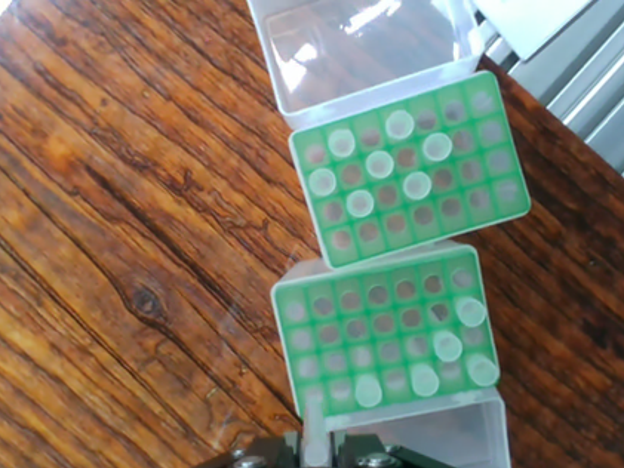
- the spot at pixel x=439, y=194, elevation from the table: 136 millimeters.
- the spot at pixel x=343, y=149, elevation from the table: 140 millimeters.
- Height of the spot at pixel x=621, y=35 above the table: 0 millimeters.
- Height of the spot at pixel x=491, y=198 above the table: 134 millimeters.
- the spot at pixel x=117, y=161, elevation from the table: 0 millimeters.
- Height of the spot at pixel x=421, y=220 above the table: 137 millimeters.
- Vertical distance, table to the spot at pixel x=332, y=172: 137 millimeters.
